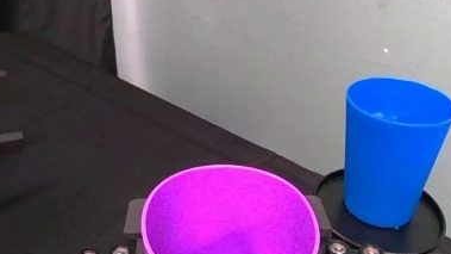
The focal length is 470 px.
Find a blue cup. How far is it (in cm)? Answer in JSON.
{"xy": [379, 163], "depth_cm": 27.8}
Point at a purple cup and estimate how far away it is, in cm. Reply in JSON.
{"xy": [231, 234], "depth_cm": 16.5}
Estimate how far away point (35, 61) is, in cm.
76.0
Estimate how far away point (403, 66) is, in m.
0.707
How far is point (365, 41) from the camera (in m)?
0.736
